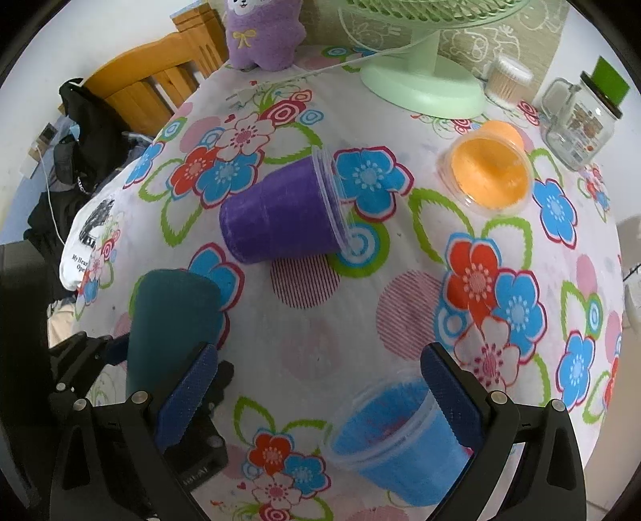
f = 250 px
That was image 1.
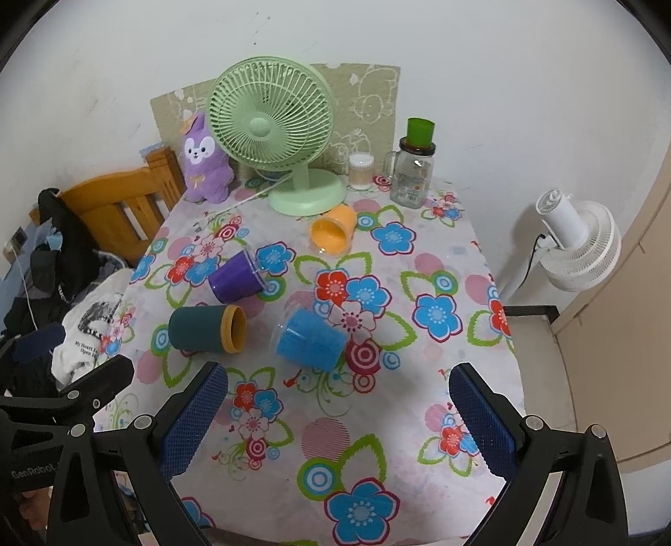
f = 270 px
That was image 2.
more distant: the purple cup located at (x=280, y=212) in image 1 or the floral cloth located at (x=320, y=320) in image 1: floral cloth
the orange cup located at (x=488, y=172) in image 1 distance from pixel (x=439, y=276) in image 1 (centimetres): 13
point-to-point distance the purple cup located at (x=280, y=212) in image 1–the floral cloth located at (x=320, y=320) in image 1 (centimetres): 8
